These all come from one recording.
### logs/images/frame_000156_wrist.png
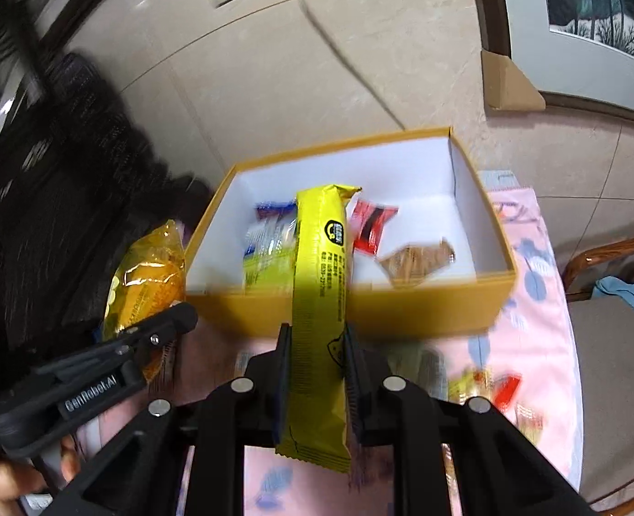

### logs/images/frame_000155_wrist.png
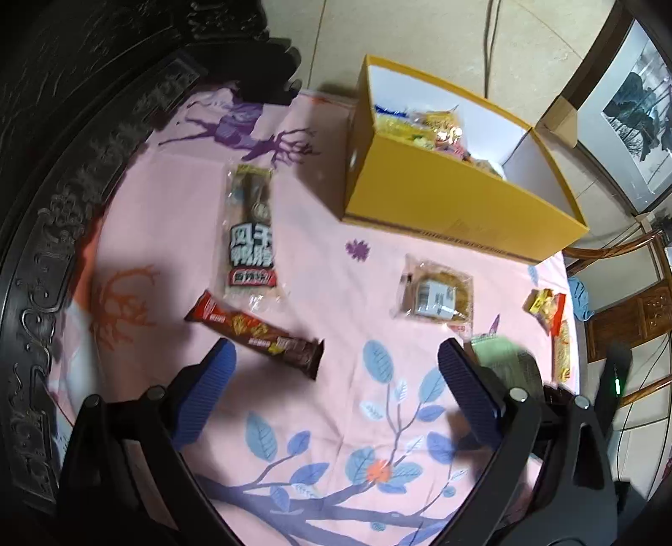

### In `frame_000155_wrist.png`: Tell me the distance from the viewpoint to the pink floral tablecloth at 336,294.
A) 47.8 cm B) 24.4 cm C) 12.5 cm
B

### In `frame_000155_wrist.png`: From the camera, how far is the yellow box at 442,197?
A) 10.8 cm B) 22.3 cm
B

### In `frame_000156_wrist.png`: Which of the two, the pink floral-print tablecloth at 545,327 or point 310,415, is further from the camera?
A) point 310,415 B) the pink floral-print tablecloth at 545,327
B

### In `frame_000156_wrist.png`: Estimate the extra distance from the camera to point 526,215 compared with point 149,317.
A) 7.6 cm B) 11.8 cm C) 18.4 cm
C

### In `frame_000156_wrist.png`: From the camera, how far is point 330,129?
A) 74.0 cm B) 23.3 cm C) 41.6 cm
C

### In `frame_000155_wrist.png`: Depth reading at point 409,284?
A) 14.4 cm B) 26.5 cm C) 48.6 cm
B

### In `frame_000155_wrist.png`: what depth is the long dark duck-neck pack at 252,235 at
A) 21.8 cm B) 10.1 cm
A

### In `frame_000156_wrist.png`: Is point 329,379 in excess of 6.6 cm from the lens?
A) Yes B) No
A

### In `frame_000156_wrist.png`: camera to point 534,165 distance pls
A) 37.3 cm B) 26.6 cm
A

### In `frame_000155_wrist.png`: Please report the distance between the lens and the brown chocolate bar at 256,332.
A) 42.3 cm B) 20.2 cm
B

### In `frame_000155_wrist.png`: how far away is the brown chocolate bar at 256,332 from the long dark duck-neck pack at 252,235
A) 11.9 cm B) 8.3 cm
B

